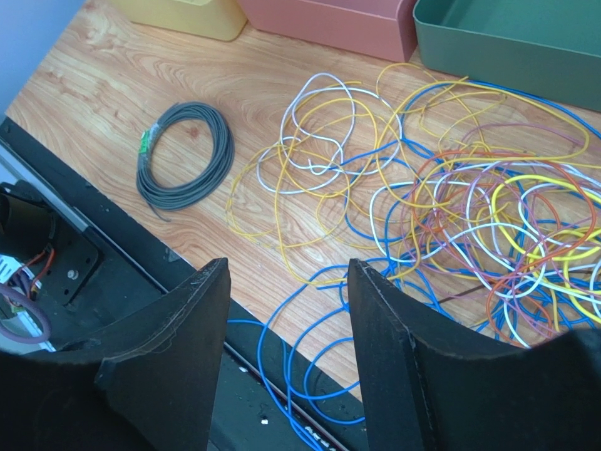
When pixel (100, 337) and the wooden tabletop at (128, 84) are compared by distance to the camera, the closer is pixel (100, 337).
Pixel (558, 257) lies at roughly 10.4 in from the camera.
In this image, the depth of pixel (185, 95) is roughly 18.2 in.
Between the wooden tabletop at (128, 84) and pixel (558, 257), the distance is 19.6 in.
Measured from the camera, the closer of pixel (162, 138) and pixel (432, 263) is pixel (432, 263).
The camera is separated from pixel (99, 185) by 18.4 in.
